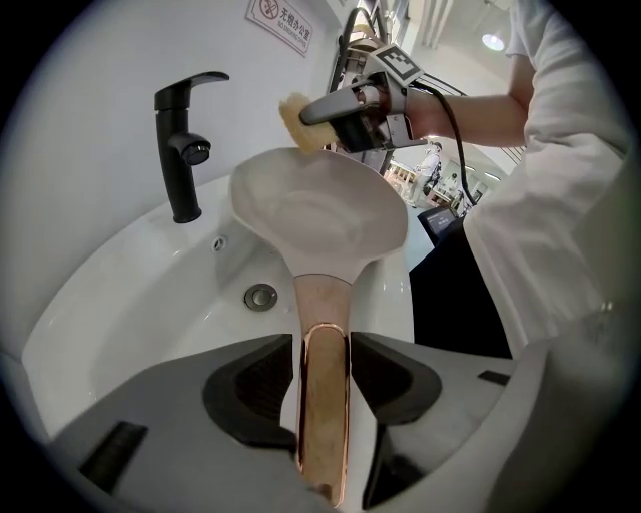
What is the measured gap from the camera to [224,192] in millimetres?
230

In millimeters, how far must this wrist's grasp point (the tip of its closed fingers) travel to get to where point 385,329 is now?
74

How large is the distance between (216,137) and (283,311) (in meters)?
0.371

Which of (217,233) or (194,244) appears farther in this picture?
(217,233)

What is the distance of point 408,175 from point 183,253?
13.630 feet

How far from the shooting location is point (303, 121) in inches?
6.45

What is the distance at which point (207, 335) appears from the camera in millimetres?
176

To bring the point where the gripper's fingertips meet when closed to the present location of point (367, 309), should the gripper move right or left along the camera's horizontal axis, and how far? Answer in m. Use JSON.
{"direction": "right", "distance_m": 0.044}

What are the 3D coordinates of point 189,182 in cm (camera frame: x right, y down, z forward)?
(-17.4, -9.7, 14.9)

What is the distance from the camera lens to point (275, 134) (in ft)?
1.209

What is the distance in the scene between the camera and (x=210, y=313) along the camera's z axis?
0.653 ft

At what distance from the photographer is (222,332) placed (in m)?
0.188

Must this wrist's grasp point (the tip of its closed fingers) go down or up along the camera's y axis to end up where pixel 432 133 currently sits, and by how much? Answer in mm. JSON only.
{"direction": "up", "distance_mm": 237}

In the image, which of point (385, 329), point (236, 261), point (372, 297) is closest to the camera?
point (385, 329)

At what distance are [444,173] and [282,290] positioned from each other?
5.087 metres

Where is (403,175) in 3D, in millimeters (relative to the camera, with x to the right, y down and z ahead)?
(1920, -1929, 3087)

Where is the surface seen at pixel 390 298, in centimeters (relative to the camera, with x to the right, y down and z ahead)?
(8.3, 5.1, 17.2)

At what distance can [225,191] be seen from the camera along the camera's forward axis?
0.233 meters

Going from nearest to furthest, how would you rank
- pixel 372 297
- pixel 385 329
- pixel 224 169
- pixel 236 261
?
pixel 385 329
pixel 372 297
pixel 236 261
pixel 224 169

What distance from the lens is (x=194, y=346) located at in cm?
15.7

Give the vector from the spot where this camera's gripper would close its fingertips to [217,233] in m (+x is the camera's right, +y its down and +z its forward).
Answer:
(-0.155, -0.086, 0.076)

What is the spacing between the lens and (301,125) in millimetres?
171

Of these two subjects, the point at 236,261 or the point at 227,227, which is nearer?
the point at 227,227

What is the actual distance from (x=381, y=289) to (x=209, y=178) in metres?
0.387

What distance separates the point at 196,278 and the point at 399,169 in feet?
13.388

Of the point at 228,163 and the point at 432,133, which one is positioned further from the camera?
the point at 228,163

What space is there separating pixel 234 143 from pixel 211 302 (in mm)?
344
